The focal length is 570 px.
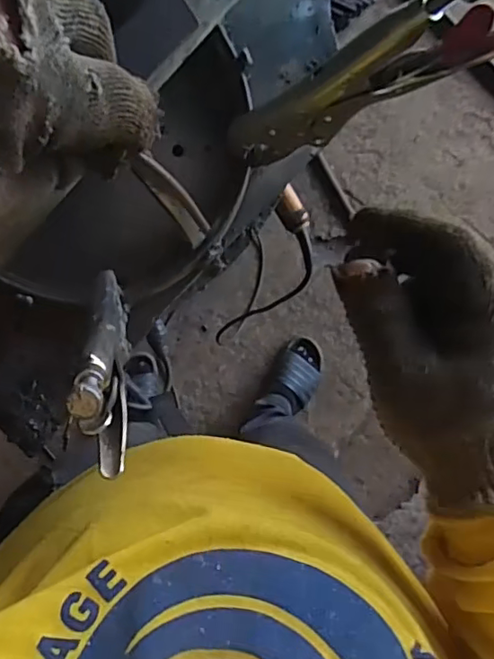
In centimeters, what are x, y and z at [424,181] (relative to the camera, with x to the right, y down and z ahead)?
(38.9, -32.3, 130.7)

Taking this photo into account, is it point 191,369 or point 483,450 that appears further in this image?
point 191,369

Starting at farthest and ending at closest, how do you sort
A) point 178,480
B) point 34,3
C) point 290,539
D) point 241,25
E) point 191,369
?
point 191,369 > point 241,25 > point 178,480 > point 290,539 > point 34,3

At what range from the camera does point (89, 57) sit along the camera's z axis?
19.4 cm

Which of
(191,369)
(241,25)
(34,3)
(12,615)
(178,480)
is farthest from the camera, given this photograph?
(191,369)

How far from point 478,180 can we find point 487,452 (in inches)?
46.96

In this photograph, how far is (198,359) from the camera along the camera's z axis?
1.245 m

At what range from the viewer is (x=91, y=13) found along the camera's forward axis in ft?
0.635

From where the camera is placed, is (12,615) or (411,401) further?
(411,401)

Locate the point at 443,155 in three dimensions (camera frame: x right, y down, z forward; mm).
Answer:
(431, -381, 1315)

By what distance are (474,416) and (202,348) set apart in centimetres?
101.0

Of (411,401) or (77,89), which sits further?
(411,401)

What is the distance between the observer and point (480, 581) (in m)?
0.268

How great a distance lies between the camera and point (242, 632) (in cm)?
21.3

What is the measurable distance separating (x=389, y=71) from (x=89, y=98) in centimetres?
16.8

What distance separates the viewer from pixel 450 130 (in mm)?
1306

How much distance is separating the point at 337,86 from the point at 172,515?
22.3cm

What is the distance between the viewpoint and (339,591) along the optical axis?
23.6cm

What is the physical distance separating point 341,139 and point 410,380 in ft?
3.676

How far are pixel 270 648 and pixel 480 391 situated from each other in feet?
0.451

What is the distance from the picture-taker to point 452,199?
1.325 m

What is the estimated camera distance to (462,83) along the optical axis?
1.313 m

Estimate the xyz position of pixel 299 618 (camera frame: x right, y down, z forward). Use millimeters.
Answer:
(21, 116, 223)
